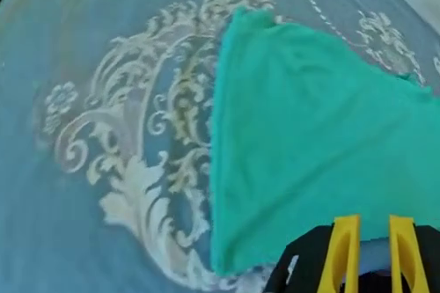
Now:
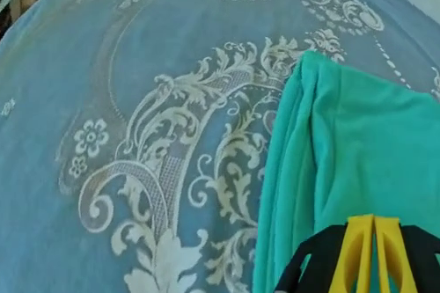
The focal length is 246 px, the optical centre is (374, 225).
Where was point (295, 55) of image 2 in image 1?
[229, 8]
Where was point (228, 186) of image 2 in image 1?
[180, 116]
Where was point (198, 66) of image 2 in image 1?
[147, 26]
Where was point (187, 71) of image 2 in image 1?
[138, 31]
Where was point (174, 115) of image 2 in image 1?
[131, 68]
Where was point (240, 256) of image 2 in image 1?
[194, 169]
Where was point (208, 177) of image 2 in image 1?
[163, 111]
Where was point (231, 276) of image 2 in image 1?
[188, 185]
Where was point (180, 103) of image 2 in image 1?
[135, 57]
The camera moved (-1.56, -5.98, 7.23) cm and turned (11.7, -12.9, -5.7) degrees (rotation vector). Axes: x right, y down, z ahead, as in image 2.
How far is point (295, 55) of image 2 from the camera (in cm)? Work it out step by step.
Same point in image 1: (229, 8)
Lens distortion: too large to triangulate
Depth ≈ 34.0 cm
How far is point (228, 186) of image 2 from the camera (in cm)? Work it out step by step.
Same point in image 1: (180, 116)
Lens distortion: too large to triangulate
Depth ≈ 22.9 cm
